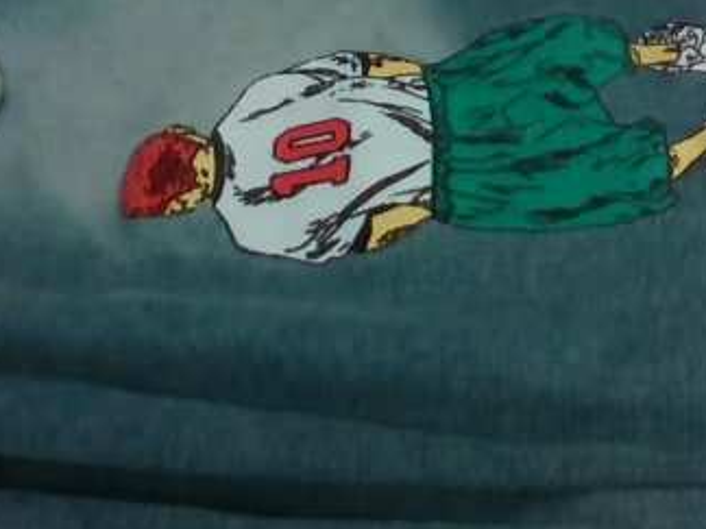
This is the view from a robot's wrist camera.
Operator: How much distance separates the camera from the surface at 242,253 (millimeters)?
Robot: 329 mm.
Operator: Of the surface at 694,294 and the surface at 351,101, which is a longer way from the camera?
Robot: The surface at 351,101.
Operator: Which is at less depth: the surface at 524,33 or the surface at 380,429?
Robot: The surface at 380,429.
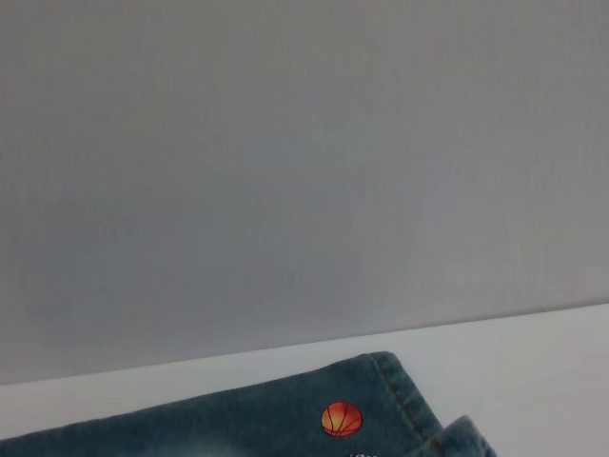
Operator: How much distance separates the camera from the surface at 263,103 (millimeters)?
Robot: 354 mm.
Operator: Of the surface at 166,279 and the surface at 88,36, which is a longer way from the camera?
Robot: The surface at 166,279.
Operator: Which is at less depth: the surface at 434,168 or the surface at 218,28?
Robot: The surface at 218,28.
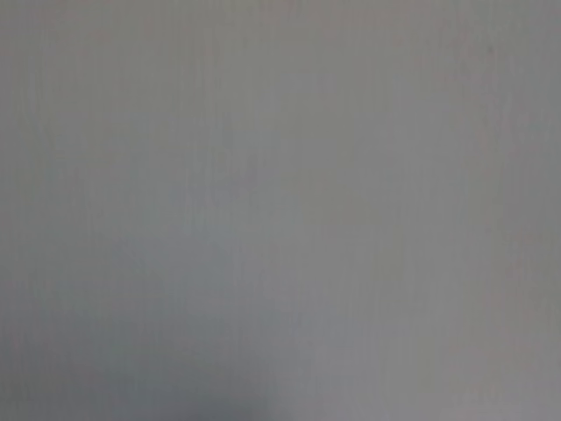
Operator: How much distance separates the camera from the surface at 107,25 (millimeters)?
Robot: 280 mm.
Operator: Which is at less depth: the surface at 280,341 or the surface at 275,104?
Robot: The surface at 275,104.
